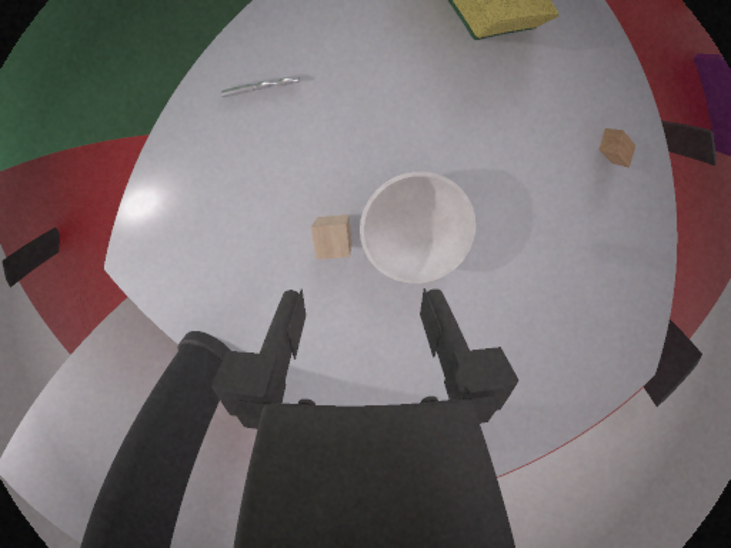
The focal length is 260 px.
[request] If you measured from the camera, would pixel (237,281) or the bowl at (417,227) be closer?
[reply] It's the bowl at (417,227).
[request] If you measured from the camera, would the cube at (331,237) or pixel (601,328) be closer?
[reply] It's the cube at (331,237).
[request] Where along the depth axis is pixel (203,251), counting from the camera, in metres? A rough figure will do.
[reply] Roughly 0.23 m.
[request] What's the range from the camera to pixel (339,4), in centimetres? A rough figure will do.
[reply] 12 cm, roughly.
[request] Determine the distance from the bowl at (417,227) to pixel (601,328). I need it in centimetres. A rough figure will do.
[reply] 34 cm or so.
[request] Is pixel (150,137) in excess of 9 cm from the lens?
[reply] yes
